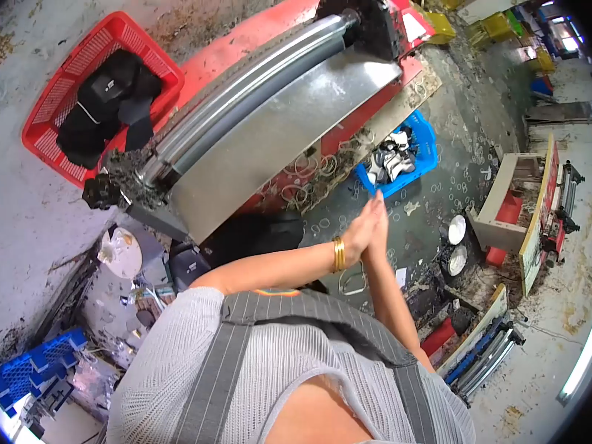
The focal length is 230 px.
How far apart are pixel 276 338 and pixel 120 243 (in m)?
1.076

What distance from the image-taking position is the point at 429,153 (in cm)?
115.7

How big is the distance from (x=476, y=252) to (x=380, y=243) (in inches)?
82.50

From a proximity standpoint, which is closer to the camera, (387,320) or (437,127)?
(387,320)

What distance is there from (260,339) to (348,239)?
0.703ft

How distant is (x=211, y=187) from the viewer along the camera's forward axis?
340 mm

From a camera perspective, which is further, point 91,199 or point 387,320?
point 387,320

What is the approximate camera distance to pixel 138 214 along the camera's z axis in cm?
25.0

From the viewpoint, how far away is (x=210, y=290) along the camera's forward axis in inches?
10.02

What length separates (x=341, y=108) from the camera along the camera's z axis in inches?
13.39

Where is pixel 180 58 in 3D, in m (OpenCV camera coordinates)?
(-0.445, -0.647, 0.636)

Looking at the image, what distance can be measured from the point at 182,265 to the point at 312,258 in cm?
34.3

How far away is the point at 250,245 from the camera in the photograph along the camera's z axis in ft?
1.690

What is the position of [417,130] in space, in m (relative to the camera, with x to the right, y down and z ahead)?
(0.772, -0.566, 1.199)

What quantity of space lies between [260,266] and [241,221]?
231 millimetres

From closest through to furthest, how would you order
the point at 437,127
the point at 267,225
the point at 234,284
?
the point at 234,284, the point at 267,225, the point at 437,127

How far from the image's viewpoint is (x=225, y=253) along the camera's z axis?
0.514m

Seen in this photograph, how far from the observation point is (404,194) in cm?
140.5

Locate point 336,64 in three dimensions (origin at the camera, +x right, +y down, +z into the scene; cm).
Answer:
(7.6, -27.5, 32.4)

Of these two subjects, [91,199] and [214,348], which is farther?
[91,199]

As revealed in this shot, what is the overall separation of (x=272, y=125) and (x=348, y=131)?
0.274m

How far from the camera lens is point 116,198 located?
21.0 centimetres

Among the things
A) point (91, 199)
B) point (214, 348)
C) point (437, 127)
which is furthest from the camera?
point (437, 127)
